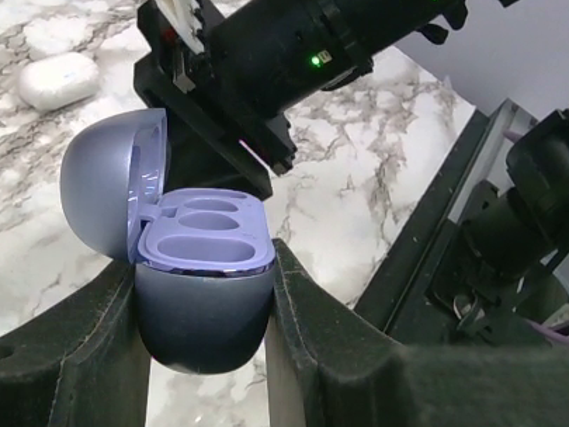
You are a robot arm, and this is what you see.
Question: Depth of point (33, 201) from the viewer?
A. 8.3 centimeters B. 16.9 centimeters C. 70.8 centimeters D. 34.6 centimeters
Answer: D. 34.6 centimeters

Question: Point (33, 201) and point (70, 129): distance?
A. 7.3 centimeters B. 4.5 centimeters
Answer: A. 7.3 centimeters

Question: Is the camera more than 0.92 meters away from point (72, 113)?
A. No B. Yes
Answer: A. No

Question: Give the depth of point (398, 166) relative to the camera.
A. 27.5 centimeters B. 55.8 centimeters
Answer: B. 55.8 centimeters

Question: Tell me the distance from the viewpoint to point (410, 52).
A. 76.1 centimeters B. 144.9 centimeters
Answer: A. 76.1 centimeters

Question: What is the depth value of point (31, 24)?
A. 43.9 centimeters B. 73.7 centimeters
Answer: A. 43.9 centimeters

